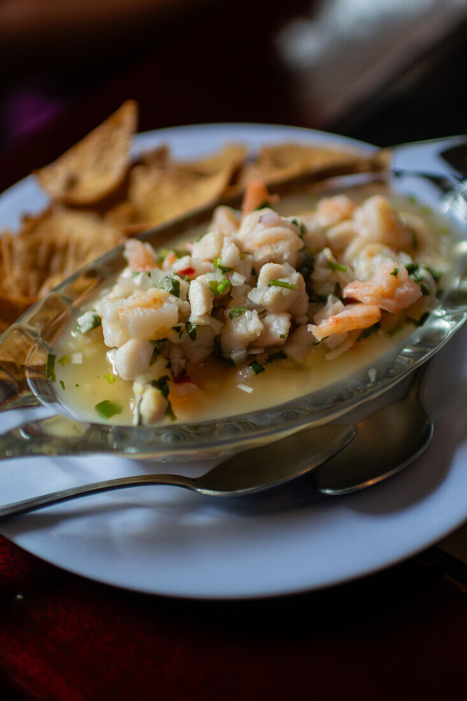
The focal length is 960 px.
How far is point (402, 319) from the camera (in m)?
0.391
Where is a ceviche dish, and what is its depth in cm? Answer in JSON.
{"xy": [253, 308], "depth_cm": 37.2}
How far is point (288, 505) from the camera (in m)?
0.344
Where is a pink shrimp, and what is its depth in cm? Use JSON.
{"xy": [386, 288], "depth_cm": 37.8}
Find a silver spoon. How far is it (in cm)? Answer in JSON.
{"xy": [380, 443], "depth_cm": 35.3}
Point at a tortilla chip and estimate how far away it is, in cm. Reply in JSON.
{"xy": [291, 162], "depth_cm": 50.1}
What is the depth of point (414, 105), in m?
0.566
